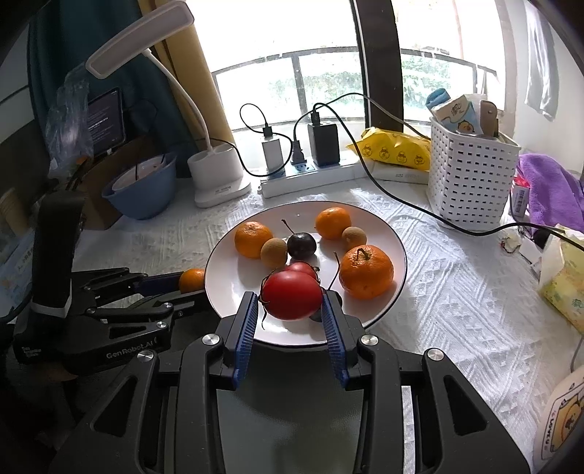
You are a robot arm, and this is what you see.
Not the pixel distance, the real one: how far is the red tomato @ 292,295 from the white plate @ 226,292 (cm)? Close to 9.7 cm.
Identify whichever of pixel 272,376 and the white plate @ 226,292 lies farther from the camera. The white plate @ 226,292.
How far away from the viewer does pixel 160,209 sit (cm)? 36.1 cm, roughly.
